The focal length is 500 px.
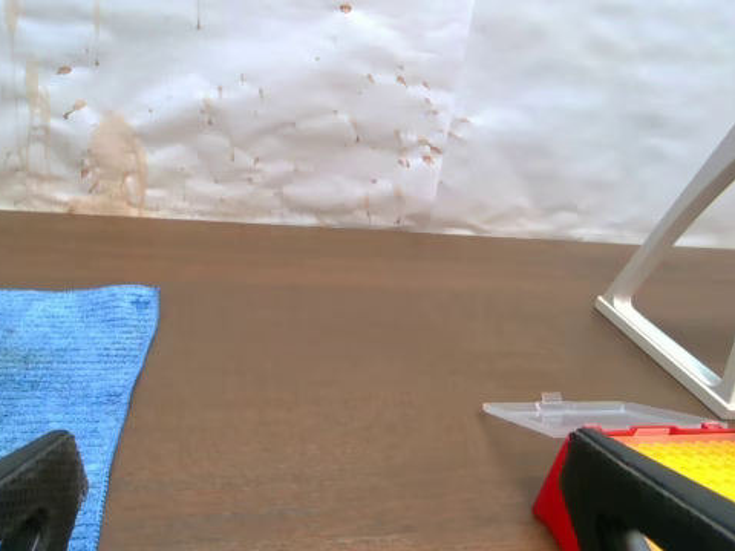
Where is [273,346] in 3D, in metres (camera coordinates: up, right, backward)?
(-0.058, -0.077, -0.398)

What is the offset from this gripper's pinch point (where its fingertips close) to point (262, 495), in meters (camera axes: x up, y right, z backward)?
(-0.089, -0.049, -0.182)

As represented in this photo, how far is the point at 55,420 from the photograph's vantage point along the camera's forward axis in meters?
0.29

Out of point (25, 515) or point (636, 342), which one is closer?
point (25, 515)

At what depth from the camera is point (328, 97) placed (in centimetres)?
56.5

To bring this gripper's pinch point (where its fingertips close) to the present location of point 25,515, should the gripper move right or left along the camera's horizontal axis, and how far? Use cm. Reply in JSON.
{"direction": "left", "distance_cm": 4.7}

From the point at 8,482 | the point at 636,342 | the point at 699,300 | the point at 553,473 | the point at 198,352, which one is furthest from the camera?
the point at 699,300

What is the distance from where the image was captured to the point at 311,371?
1.248 ft

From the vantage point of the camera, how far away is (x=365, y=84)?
570 millimetres

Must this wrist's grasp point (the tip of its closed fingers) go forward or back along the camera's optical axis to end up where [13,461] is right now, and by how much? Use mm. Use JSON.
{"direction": "back", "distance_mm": 19}

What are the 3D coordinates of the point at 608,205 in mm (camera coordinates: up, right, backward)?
(96, 329, -726)

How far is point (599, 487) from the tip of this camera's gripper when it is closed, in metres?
0.05

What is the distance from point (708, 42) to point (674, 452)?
0.59m

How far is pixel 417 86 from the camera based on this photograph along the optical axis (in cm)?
58.7

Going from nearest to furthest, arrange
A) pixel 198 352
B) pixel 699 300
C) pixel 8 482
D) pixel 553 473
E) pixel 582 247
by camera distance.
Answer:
pixel 8 482 < pixel 553 473 < pixel 198 352 < pixel 699 300 < pixel 582 247

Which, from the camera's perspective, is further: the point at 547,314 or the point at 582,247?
the point at 582,247

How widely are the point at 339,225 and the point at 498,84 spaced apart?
0.25 metres

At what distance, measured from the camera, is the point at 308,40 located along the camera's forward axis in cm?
53.5

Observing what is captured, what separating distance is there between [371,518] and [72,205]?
486 millimetres

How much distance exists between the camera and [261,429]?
32.0cm

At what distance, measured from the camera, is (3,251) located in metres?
0.45

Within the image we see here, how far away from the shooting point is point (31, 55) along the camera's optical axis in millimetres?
469

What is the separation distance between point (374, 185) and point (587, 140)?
28.4 centimetres

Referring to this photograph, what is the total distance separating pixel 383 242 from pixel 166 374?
0.34 metres

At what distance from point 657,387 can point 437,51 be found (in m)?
0.41

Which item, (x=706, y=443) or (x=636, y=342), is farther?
(x=636, y=342)

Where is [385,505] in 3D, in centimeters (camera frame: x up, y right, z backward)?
(-13.3, 0.9, -28.9)
